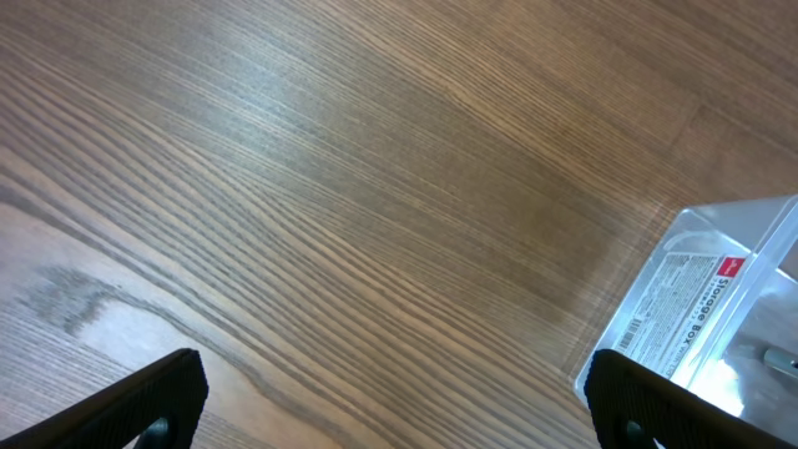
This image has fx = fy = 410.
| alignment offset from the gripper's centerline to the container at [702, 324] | right by 16 centimeters, down by 7 centimeters |
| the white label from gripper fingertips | 22 centimeters |
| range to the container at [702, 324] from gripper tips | 20 centimeters |
